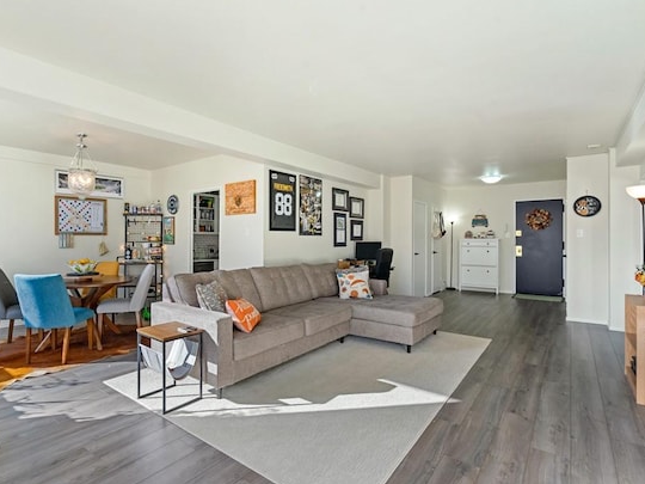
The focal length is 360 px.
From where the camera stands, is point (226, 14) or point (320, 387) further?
point (320, 387)

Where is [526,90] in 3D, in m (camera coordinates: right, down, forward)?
(1.63, -1.22, 3.05)

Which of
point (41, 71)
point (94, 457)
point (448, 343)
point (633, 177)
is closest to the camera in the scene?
point (94, 457)

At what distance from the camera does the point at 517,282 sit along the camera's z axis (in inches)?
318

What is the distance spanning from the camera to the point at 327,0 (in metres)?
1.86

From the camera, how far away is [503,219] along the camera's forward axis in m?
8.25

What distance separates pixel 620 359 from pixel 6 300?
6503 mm

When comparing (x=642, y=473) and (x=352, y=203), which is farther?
(x=352, y=203)

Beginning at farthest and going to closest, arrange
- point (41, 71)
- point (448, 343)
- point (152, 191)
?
1. point (152, 191)
2. point (448, 343)
3. point (41, 71)

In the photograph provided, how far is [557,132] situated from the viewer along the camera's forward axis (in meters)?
4.21

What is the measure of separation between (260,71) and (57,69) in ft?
4.75

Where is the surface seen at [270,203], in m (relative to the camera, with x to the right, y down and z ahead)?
(-0.71, -0.51, 4.85)

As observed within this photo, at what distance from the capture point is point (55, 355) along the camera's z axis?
11.7ft

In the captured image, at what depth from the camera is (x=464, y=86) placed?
2.95 m

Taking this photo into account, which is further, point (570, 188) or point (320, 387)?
point (570, 188)

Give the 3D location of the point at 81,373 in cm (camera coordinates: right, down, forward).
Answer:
(-216, 118, 310)

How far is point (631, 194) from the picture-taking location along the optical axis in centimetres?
412

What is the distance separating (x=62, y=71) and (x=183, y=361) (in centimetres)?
230

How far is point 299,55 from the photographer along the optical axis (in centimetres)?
239

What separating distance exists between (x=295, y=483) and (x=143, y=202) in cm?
586

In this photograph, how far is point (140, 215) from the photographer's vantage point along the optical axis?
6069mm

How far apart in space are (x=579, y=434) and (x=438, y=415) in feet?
2.65

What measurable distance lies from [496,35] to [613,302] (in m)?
4.44
